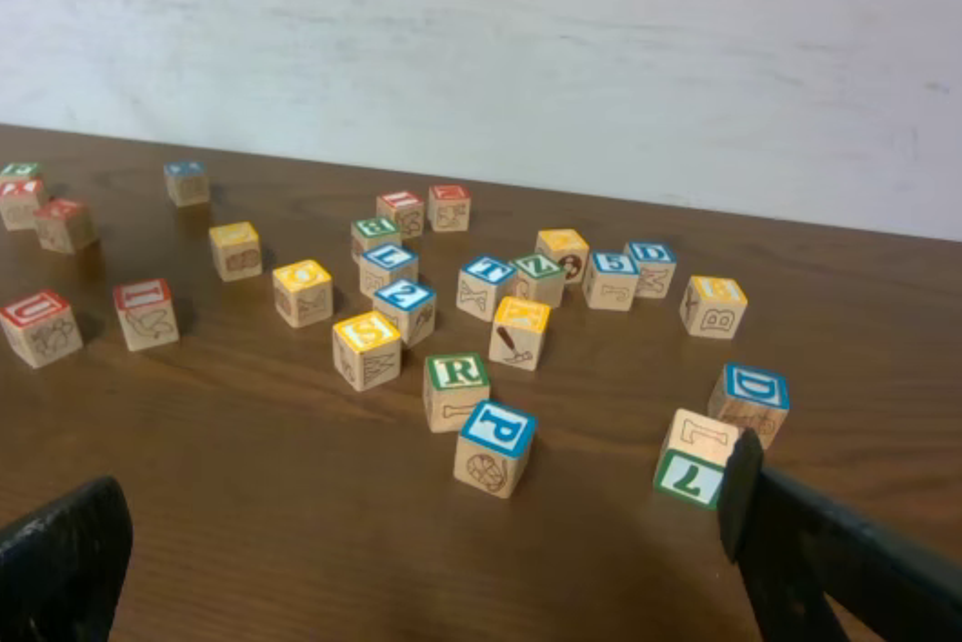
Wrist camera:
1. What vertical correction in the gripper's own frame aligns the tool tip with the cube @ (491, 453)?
It's 101 mm down.
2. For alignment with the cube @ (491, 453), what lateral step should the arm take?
32 mm to the right, roughly.
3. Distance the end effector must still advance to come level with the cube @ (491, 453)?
149 mm in the pointing direction.
